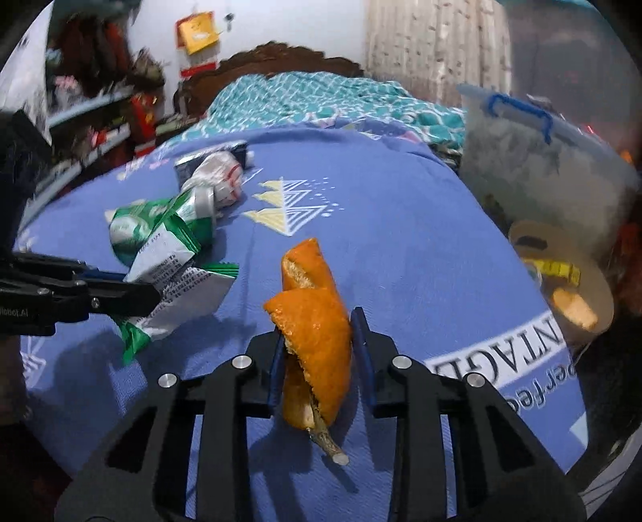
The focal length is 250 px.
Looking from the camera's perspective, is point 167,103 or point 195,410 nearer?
point 195,410

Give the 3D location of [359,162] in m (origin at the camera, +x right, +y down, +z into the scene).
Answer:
(0.065, -0.164, 0.397)

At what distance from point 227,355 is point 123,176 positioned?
0.632 meters

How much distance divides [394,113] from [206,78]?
191.6 cm

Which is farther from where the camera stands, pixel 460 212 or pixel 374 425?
pixel 460 212

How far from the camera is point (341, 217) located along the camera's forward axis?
0.261 meters

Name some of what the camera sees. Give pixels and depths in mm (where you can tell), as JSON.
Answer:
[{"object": "wrapper", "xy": [181, 277], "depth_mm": 123}, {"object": "round tan dish", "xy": [562, 273]}, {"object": "orange peel", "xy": [313, 321], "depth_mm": 104}, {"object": "dry stalk", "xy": [327, 442], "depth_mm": 85}]

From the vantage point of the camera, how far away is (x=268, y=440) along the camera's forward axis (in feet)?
0.335

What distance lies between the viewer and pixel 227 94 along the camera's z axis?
1579 millimetres

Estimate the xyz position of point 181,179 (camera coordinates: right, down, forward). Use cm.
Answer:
(-22.2, -12.7, 33.7)

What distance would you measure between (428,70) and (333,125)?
50.57 inches

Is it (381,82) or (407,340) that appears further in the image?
(381,82)

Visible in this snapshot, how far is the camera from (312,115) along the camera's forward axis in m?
0.775

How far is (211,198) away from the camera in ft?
0.649

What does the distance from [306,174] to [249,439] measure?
33.8cm

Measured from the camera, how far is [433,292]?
0.179 metres

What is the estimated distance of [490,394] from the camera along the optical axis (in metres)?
0.055

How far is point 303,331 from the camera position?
0.326 feet
